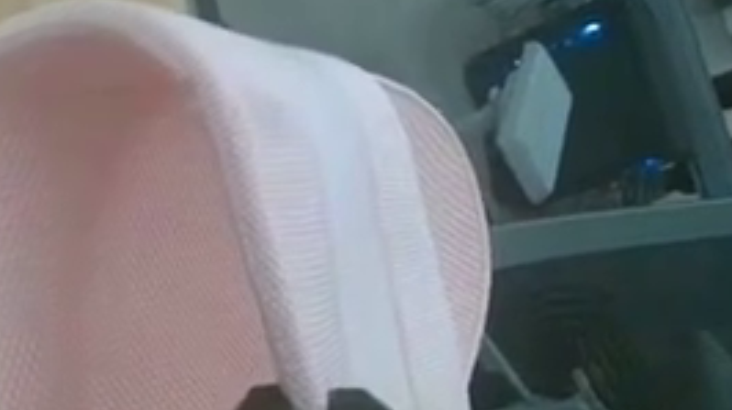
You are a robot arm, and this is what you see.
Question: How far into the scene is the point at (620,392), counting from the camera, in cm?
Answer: Approx. 116.3 cm

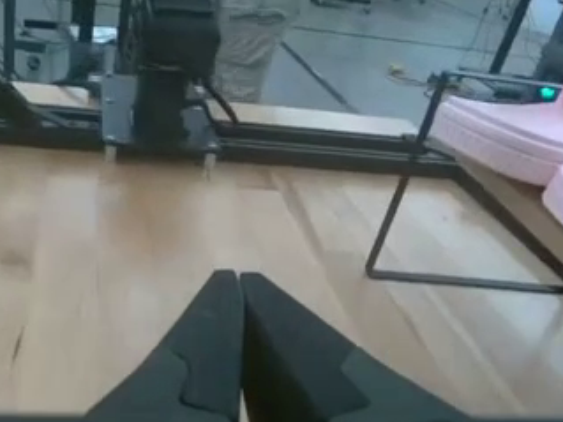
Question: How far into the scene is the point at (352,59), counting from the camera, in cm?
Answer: Approx. 407.8 cm

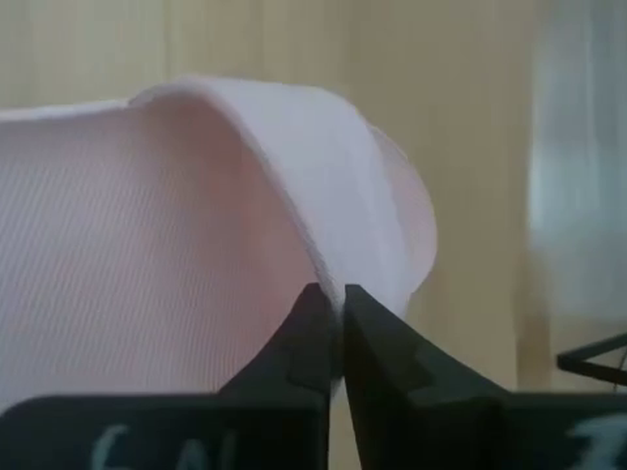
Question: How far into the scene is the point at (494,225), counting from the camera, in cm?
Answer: Approx. 28.7 cm

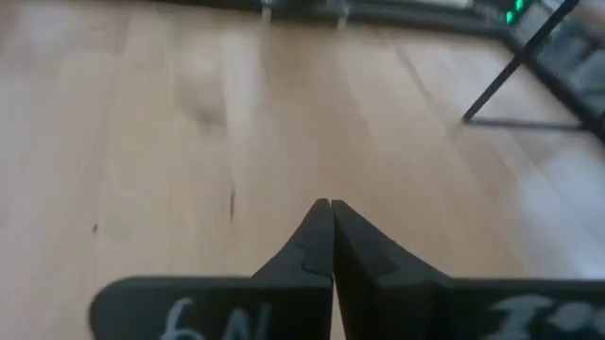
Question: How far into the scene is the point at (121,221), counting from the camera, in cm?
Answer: Approx. 20.1 cm

